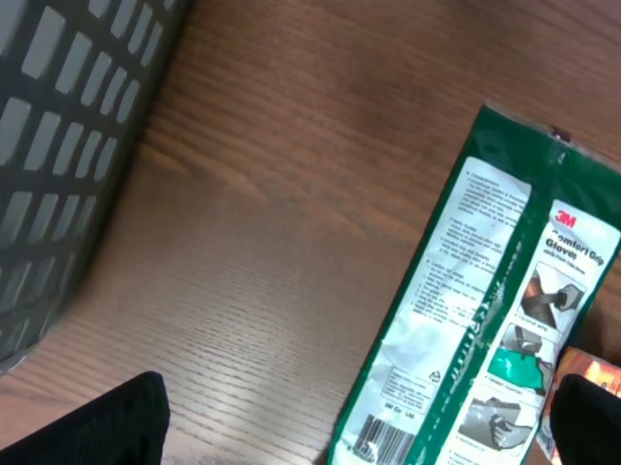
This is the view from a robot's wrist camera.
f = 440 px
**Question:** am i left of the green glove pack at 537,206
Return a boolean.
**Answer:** true

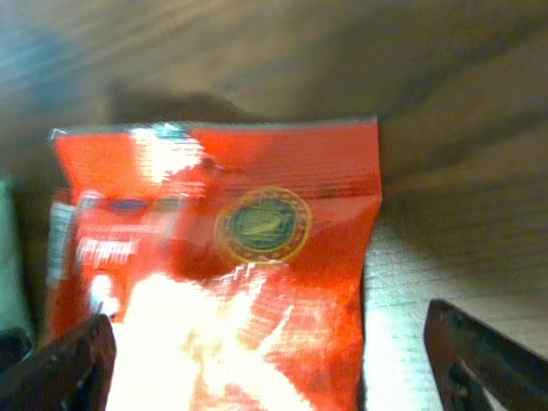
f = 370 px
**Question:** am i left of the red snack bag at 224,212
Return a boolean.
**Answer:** false

